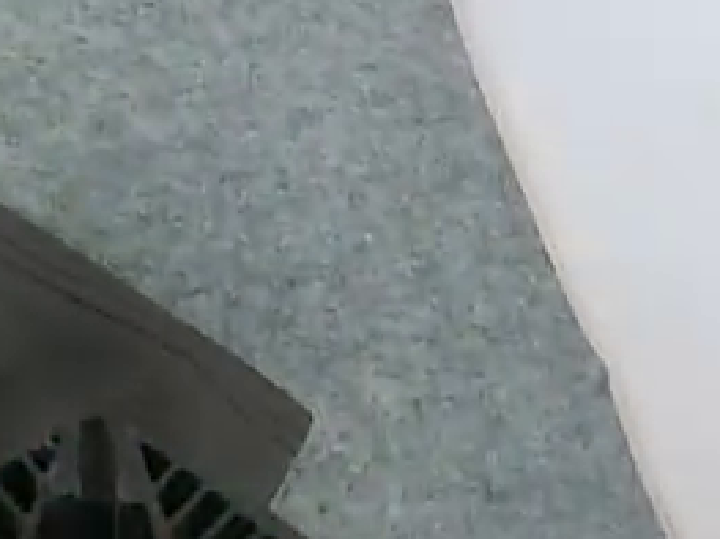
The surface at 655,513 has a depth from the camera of 537 mm.
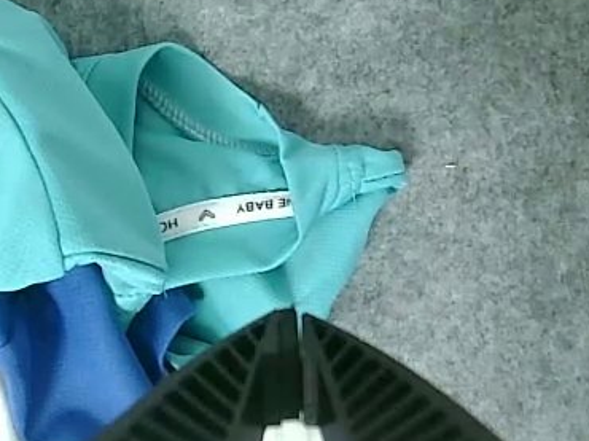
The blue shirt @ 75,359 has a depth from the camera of 215 mm.
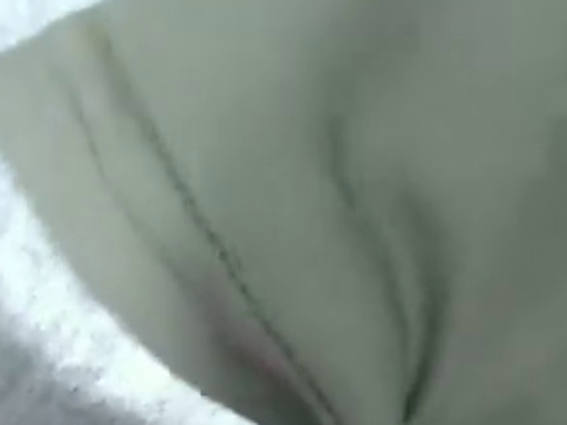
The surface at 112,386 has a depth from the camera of 196 mm.
